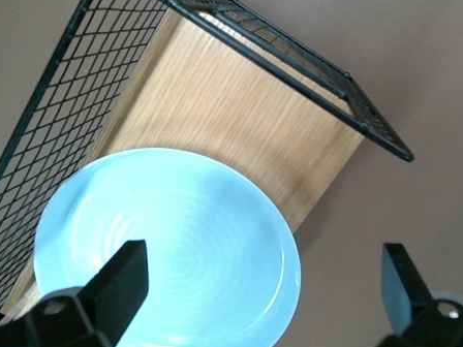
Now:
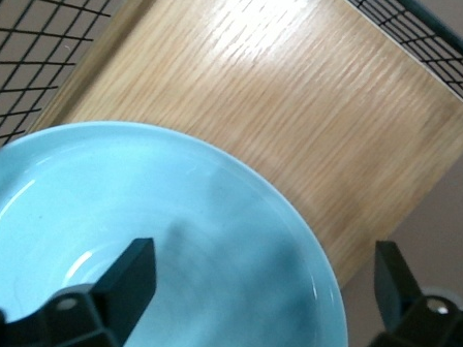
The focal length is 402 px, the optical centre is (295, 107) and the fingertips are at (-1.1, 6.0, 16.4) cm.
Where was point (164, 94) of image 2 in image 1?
[170, 123]
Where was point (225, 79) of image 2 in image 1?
[207, 110]
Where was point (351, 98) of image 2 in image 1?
[287, 114]
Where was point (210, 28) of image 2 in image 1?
[191, 79]
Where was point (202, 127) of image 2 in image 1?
[196, 141]
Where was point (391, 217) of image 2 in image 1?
[322, 183]
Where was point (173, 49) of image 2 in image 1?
[171, 95]
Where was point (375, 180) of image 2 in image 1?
[309, 162]
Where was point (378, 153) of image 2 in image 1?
[308, 145]
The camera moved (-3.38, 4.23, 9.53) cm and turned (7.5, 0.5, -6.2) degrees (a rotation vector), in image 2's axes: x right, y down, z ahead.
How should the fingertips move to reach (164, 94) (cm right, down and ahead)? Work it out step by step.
Match in image 1: (170, 123)
Lens distortion: small
Without the rotation = (170, 123) rotated by (-7.5, -0.5, 6.2) degrees = (161, 162)
Shift in y = 162 − 94 = 68 px
Pixels from centre = 162 − 107 = 55 px
Depth = (focal length × move down − pixels from centre × move ahead) / shift = (402 × 4.23 − 55 × 9.53) / 68 = (1700.46 − 524.15) / 68 = 1176.31 / 68 = 17.3 cm
Right of the camera = (x − centre x) × depth / focal length = (164 − 295) × 17.3 / 402 = -5.6 cm
Down from the camera = (y − centre y) × depth / focal length = (94 − 107) × 17.3 / 402 = -0.6 cm
Offset = (right, down, depth) − fingertips = (-5.6, -0.6, 17.3) − (-1.1, 6.0, 16.4) = (-4.5, -6.6, 0.9) cm
Is that point where the fingertips would close? no
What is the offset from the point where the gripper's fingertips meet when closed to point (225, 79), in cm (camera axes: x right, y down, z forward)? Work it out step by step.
Match in image 1: (207, 110)
Lens distortion: small
Without the rotation = (207, 110) rotated by (-7.5, -0.5, 6.2) degrees = (200, 153)
Shift in y = 153 − 79 = 74 px
Pixels from centre = 153 − 107 = 46 px
Depth = (focal length × move down − pixels from centre × move ahead) / shift = (402 × 4.23 − 46 × 9.53) / 74 = (1700.46 − 438.38) / 74 = 1262.08 / 74 = 17.1 cm
Right of the camera = (x − centre x) × depth / focal length = (225 − 295) × 17.1 / 402 = -3.0 cm
Down from the camera = (y − centre y) × depth / focal length = (79 − 107) × 17.1 / 402 = -1.2 cm
Offset = (right, down, depth) − fingertips = (-3.0, -1.2, 17.1) − (-1.1, 6.0, 16.4) = (-1.9, -7.2, 0.7) cm
Is that point where the fingertips would close? no
